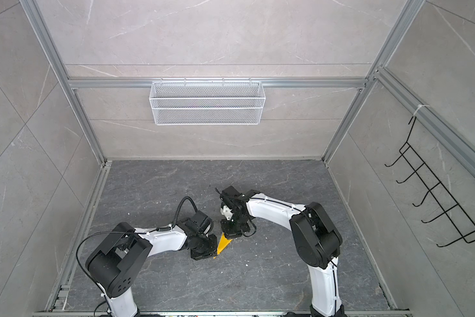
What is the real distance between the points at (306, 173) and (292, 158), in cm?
12.3
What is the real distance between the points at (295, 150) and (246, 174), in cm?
30.3
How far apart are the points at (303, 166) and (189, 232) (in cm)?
79.4
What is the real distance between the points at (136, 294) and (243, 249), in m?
0.422
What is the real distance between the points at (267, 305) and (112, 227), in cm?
66.2
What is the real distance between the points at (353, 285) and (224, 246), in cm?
47.5
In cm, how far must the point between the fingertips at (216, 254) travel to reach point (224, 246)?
4.5
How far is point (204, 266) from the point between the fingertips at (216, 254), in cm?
6.4
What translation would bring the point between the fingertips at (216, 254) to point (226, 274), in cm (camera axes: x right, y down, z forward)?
3.5, 5.8, -4.4
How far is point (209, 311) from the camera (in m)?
0.790
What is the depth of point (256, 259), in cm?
89.9
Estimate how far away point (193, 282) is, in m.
0.841
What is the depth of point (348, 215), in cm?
107.6
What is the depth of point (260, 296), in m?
0.811
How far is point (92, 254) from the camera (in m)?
0.494
